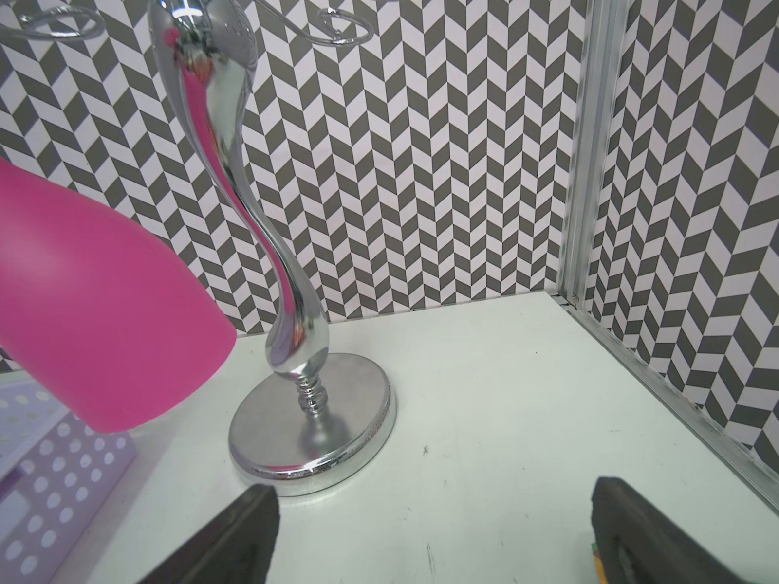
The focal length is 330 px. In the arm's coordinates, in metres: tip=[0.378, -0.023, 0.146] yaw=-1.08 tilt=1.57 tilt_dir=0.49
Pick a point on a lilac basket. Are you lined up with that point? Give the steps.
Lilac basket: pixel (21, 471)
Spot straight below the gripper: below the picture
Gap right in the picture ≈ -0.233 m
Gap up in the picture ≈ 0.065 m
Picture right, in the arm's axes = (cos(yaw), sin(yaw)) = (cos(-1.08), sin(-1.08)) = (0.471, -0.882)
Picture up, in the arm's axes = (-sin(yaw), cos(yaw)) = (0.882, 0.471)
Move = gap right × picture right + gap up × picture up = -0.233 × (0.471, -0.882) + 0.065 × (0.882, 0.471) = (-0.052, 0.236) m
Target = tip + move = (0.378, -0.023) + (-0.052, 0.236) = (0.326, 0.213) m
Distance to move = √((-0.052)² + 0.236²) = 0.242 m
Lined up (within 0.02 m)? 0.242 ≥ 0.02, so no
